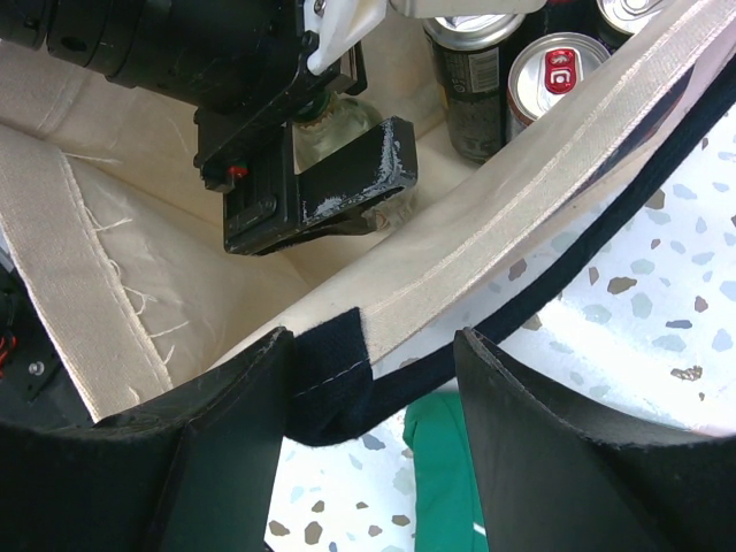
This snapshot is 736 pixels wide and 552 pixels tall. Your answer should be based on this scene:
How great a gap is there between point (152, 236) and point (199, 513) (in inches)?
6.79

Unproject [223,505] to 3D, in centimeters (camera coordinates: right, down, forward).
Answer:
(-2.8, 4.1, 8.3)

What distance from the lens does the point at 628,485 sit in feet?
0.168

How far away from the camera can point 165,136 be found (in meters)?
0.227

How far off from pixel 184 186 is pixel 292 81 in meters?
0.149

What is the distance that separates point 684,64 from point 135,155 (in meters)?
0.227

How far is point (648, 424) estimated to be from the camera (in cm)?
7.1

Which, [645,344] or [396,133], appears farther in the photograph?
[645,344]

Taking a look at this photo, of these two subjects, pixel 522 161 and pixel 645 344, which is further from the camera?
pixel 645 344

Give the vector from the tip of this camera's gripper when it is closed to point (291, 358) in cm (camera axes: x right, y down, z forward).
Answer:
(-2.6, 0.6, -0.6)

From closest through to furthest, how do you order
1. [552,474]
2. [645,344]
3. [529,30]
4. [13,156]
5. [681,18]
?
[552,474] < [681,18] < [13,156] < [529,30] < [645,344]

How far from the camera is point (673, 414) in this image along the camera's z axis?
0.308 m

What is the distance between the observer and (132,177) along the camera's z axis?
229mm

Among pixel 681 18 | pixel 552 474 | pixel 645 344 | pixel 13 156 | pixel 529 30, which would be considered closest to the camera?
pixel 552 474

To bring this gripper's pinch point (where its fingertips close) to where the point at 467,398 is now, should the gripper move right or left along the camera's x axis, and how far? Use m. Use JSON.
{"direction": "right", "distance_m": 0.027}

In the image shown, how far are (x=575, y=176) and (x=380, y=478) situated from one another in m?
0.298

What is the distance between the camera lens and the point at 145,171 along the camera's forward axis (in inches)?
9.18

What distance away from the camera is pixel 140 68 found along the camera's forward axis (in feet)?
0.455

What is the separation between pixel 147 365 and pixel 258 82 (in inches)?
4.24

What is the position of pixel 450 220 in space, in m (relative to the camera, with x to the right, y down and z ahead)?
(0.028, -0.024, 0.171)

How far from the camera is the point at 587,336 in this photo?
1.086 ft

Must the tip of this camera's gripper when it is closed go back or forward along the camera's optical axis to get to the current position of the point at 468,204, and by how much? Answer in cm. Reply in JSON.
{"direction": "forward", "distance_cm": 2.3}

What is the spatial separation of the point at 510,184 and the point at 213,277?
6.36 inches

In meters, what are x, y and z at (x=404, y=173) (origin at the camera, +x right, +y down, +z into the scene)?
(0.008, -0.034, 0.138)

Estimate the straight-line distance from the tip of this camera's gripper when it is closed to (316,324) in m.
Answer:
0.022

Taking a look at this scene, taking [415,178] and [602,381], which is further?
[602,381]

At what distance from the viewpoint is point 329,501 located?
0.363 meters
